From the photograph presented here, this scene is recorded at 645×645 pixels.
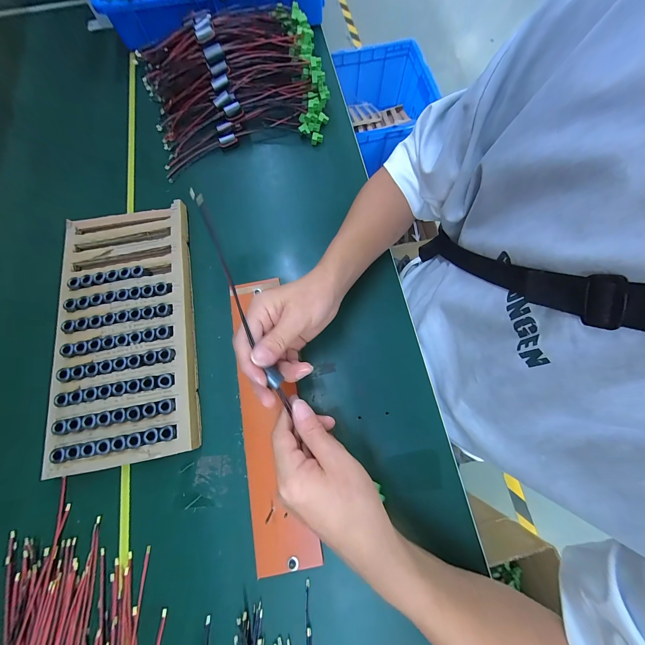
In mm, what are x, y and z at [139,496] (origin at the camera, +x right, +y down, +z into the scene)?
(-216, 206, 323)

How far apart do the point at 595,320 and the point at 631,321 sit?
1.6 centimetres

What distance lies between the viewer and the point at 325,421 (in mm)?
285

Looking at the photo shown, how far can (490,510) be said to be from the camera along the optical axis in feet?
2.660

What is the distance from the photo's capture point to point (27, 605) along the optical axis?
11.52 inches

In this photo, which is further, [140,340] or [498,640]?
[140,340]

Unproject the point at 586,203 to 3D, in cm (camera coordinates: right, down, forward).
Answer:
(16.3, -7.4, 16.9)

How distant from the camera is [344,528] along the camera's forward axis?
0.681 feet

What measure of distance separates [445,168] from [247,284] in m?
0.284

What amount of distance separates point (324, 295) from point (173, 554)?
338 millimetres

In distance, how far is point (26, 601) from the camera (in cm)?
29.5

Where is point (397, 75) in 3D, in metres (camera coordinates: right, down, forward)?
(0.290, -0.954, 1.059)

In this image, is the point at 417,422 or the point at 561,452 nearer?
the point at 561,452

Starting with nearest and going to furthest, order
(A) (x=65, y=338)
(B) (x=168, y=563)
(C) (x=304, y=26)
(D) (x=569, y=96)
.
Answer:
(D) (x=569, y=96), (B) (x=168, y=563), (A) (x=65, y=338), (C) (x=304, y=26)

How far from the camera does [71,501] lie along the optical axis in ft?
1.077

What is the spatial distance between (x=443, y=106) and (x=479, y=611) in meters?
0.483

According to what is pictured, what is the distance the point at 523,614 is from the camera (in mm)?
243

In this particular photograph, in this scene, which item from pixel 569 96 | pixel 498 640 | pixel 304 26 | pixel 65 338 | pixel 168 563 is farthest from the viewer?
pixel 304 26

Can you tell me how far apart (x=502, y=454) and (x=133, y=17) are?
915 millimetres

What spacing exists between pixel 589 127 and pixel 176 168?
0.538 metres

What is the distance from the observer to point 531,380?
22.2 cm

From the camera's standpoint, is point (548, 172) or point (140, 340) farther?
point (140, 340)

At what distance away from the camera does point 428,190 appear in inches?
12.76
